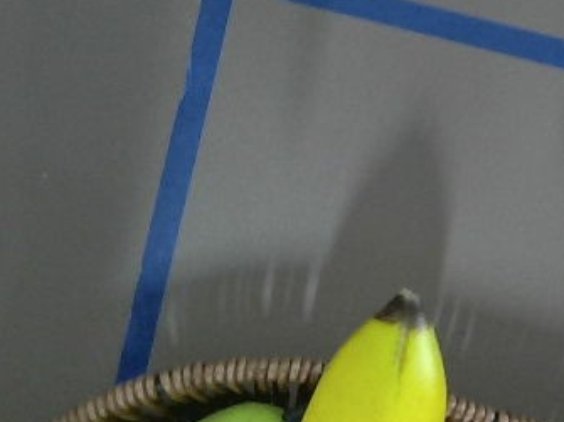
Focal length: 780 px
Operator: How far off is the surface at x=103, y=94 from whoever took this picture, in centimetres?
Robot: 26.9 cm
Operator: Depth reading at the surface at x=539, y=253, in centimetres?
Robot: 27.6 cm
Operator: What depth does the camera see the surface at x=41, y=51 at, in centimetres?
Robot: 26.6 cm
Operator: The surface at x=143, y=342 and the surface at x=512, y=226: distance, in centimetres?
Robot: 13.8 cm
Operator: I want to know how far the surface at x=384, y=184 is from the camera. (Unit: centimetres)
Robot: 27.2 cm
